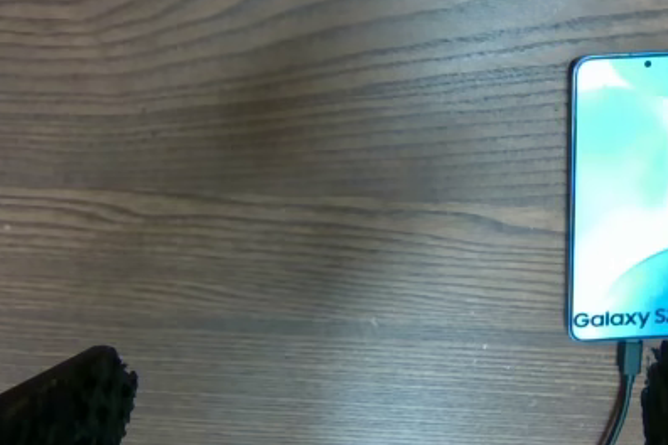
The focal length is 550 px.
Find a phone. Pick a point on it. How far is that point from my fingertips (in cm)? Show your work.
Where the fingertips would meet: at (389, 378), depth ≈ 9.5 cm
Phone: at (646, 93), depth ≈ 27.7 cm
Forward = object depth - fingertip depth = 27.7 - 9.5 = 18.2 cm
Right of the fingertips ≈ 12.9 cm
Down from the fingertips ≈ -8.0 cm
Straight-line distance = √(forward² + right² + down²) = √(18.2² + 12.9² + (-8.0)²) = 23.7 cm
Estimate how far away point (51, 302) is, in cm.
30.7
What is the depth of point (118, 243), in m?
0.30
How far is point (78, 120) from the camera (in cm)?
28.5
